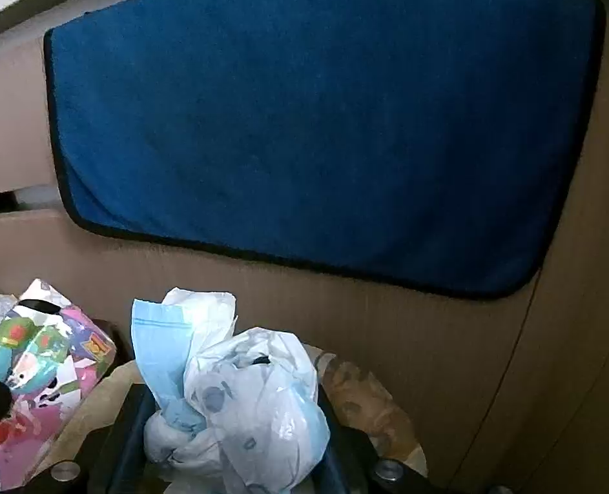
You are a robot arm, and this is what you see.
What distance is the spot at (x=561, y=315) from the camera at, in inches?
10.3 in
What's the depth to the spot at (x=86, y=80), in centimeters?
23.2 cm
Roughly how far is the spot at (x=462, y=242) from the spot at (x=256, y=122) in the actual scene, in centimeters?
15.1 cm
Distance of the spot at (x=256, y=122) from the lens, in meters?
0.237 m
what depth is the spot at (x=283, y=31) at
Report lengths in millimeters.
208 mm
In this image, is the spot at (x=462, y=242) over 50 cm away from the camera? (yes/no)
no
